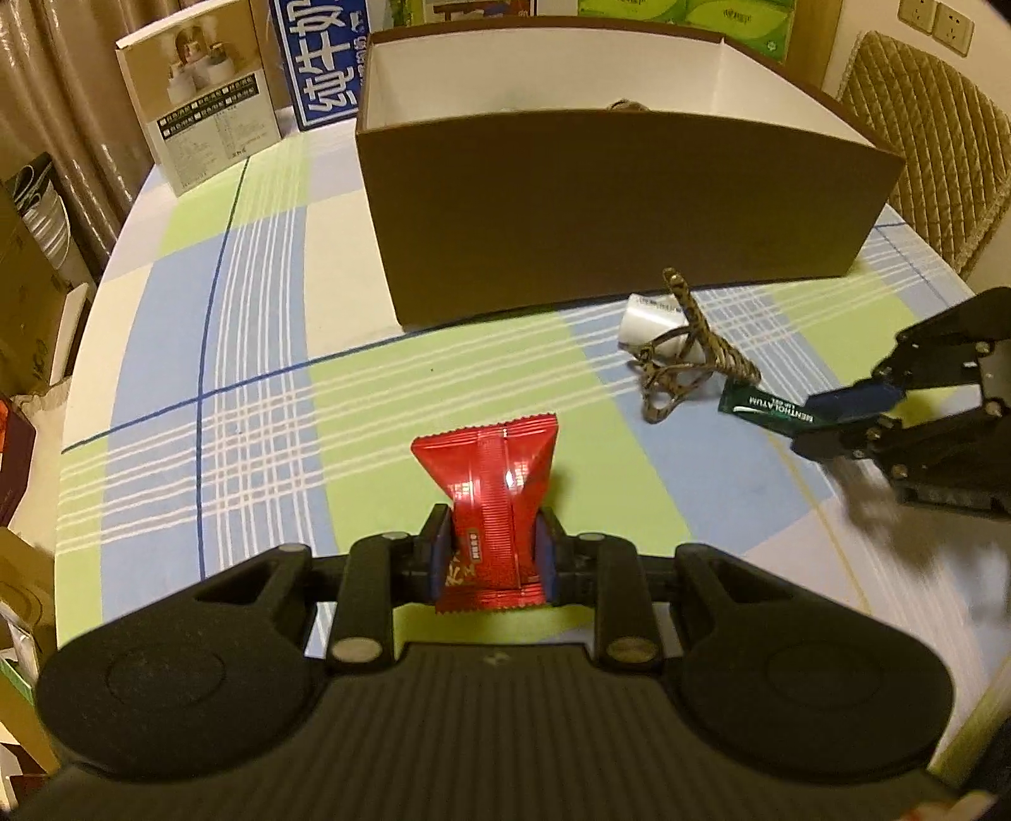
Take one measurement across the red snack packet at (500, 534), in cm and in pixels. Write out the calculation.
Physical span: about 6.0 cm
Edge pixels: (483, 426), (512, 608)
Span in the image = sqrt((512 - 483)^2 + (608 - 426)^2) = 184 px
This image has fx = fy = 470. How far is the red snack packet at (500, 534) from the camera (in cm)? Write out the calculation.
Distance = focal length * physical span / span in the image = 470 * 6.0 / 184 = 15.3 cm
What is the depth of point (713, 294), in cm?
27.3
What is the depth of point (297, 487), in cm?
20.7
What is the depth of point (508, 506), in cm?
14.3
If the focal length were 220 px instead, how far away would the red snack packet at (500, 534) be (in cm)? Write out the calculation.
Distance = focal length * physical span / span in the image = 220 * 6.0 / 184 = 7.2 cm
